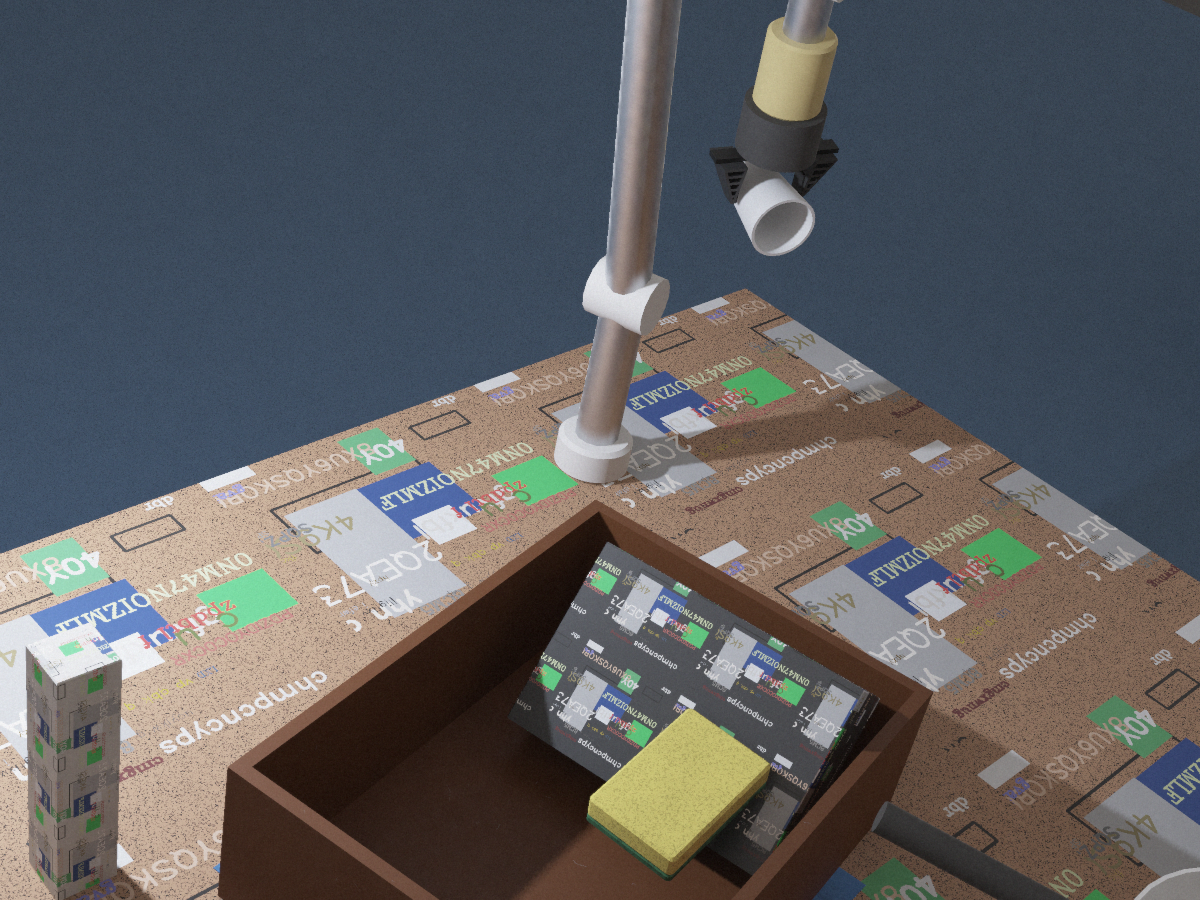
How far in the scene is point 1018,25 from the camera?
5062mm

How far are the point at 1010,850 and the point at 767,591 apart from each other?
1.027ft

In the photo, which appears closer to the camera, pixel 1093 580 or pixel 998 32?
pixel 1093 580

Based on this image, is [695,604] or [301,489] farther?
[301,489]

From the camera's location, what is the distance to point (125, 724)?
124.4 cm

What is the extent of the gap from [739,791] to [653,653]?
12.9cm

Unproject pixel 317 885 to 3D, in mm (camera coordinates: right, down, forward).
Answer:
(-173, 266, 1063)

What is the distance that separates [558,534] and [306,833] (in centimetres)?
34.7

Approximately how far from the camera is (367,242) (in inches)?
132.40

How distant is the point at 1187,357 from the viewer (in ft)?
11.732

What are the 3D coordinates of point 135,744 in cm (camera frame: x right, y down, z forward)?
(-32.9, 20.9, 123.0)

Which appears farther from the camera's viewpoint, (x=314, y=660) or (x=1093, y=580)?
(x=1093, y=580)

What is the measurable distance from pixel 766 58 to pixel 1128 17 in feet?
13.367

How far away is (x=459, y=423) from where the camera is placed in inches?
63.85

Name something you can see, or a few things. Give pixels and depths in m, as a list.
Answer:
- sponge (678, 793): 1.139 m
- cup (773, 212): 1.760 m

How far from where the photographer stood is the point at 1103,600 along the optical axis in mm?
1575

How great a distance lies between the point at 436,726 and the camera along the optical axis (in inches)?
50.33

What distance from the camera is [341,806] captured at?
120.6 centimetres
